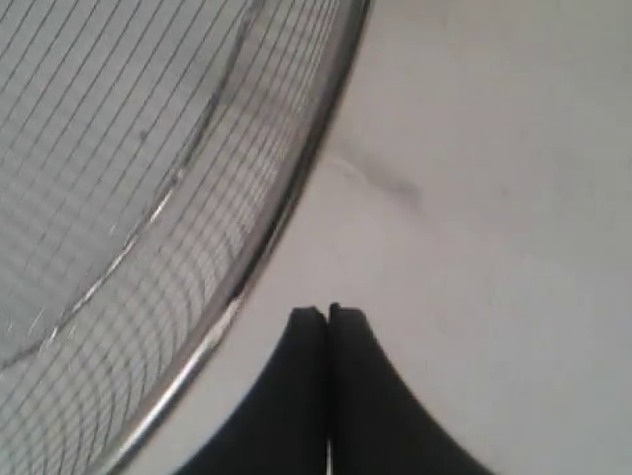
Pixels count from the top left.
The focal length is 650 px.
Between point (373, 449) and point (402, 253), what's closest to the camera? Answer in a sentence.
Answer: Point (373, 449) is closer to the camera.
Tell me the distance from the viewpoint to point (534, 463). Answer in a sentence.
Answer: It's 0.209 m away.
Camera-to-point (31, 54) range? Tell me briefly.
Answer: 0.212 m from the camera.
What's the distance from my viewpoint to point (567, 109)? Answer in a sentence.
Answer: The camera is 0.194 m from point (567, 109).
